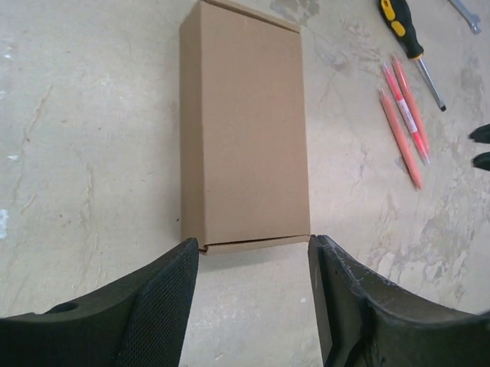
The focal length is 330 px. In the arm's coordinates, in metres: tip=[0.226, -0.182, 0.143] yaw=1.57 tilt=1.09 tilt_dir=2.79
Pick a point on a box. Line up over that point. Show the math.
Box: at (245, 191)
Where the gripper would land: (170, 236)
Gap right in the picture ≈ 0.036 m
Gap up in the picture ≈ 0.033 m
Picture right, in the arm's axes = (cos(yaw), sin(yaw)) = (cos(1.57), sin(1.57)) = (0.001, 1.000)
Picture up, in the arm's axes = (-sin(yaw), cos(yaw)) = (-1.000, 0.001)
Move = gap right · picture right + gap up · picture up = 0.036 · (0.001, 1.000) + 0.033 · (-1.000, 0.001) = (-0.033, 0.036) m
Goal = tip + move = (0.226, -0.182) + (-0.033, 0.036) = (0.193, -0.146) m
Distance to move = √((-0.033)² + 0.036²) = 0.049 m
Lined up to begin with (within 0.02 m)? 0.049 ≥ 0.02, so no
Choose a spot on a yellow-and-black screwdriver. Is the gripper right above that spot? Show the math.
Yellow-and-black screwdriver: at (400, 22)
Where the gripper would land: (170, 236)
Gap right in the picture ≈ 0.268 m
Gap up in the picture ≈ 0.272 m
Picture right, in the arm's axes = (cos(yaw), sin(yaw)) = (cos(1.57), sin(1.57)) = (0.001, 1.000)
Picture up, in the arm's axes = (-sin(yaw), cos(yaw)) = (-1.000, 0.001)
Move = gap right · picture right + gap up · picture up = 0.268 · (0.001, 1.000) + 0.272 · (-1.000, 0.001) = (-0.272, 0.268) m
Goal = tip + move = (0.226, -0.182) + (-0.272, 0.268) = (-0.046, 0.086) m
Distance to move = √((-0.272)² + 0.268²) = 0.382 m
Lined up (within 0.02 m)? 0.382 ≥ 0.02, so no
